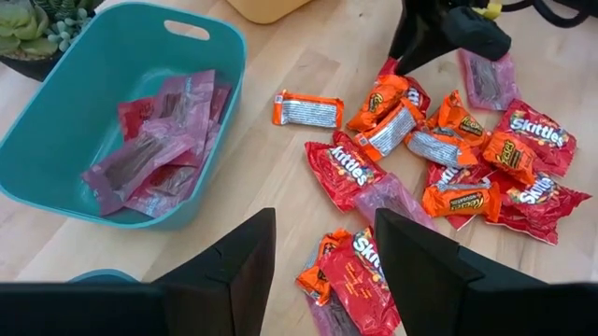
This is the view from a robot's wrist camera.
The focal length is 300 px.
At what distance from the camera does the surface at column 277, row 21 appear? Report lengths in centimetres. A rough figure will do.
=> 40 centimetres
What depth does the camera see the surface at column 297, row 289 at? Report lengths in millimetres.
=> 272 millimetres
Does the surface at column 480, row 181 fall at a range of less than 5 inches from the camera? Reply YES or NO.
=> NO
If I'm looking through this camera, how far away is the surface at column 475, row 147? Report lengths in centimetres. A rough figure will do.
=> 33 centimetres
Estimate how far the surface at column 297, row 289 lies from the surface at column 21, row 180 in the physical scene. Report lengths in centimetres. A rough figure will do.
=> 24 centimetres
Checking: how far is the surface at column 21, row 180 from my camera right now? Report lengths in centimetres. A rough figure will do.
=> 23 centimetres
